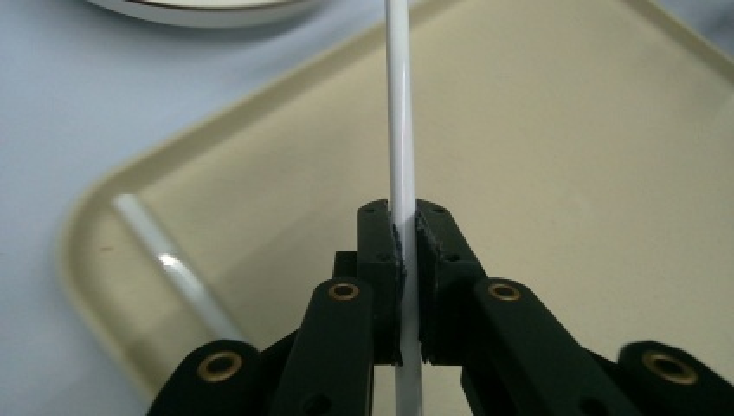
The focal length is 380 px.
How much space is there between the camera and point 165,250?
0.141 meters

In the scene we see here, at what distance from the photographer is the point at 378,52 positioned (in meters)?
0.207

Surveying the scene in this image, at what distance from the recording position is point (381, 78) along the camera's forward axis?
7.96 inches

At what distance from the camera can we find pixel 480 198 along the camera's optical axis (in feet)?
0.603

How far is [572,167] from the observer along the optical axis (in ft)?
0.674

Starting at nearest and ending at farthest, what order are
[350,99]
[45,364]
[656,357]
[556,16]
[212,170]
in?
[656,357] < [45,364] < [212,170] < [350,99] < [556,16]

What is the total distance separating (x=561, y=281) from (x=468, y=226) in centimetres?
5.0

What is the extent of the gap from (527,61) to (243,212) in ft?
0.637

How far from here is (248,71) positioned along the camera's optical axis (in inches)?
7.48

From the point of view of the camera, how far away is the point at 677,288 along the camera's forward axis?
0.613 feet

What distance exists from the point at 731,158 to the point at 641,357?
0.271 metres

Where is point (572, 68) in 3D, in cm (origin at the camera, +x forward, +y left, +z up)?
(24.0, -13.2, 9.0)

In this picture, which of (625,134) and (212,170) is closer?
(212,170)

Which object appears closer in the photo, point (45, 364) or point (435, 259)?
point (435, 259)

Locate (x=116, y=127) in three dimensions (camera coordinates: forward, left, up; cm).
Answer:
(16.3, 11.0, 3.5)

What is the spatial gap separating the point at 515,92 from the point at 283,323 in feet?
0.592

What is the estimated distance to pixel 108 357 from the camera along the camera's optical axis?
0.126 metres

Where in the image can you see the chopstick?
(399, 130)
